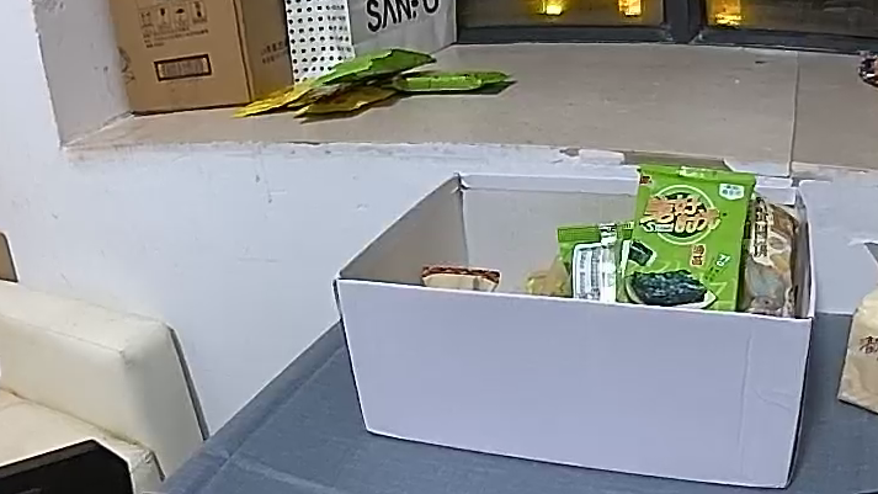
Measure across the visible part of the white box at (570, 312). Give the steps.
True size ≈ 28.1 cm
Edges: (336, 283), (809, 342)
Apparent size = √((809 - 336)² + (342 - 283)²) = 477 px
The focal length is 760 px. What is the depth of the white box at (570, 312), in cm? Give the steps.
Depth = focal length × true size / apparent size = 760 × 28.1 / 477 = 44.8 cm
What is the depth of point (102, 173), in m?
0.891
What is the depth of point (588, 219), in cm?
61.3
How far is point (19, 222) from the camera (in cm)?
103.3
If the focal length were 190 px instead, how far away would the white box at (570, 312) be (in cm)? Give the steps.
Depth = focal length × true size / apparent size = 190 × 28.1 / 477 = 11.2 cm
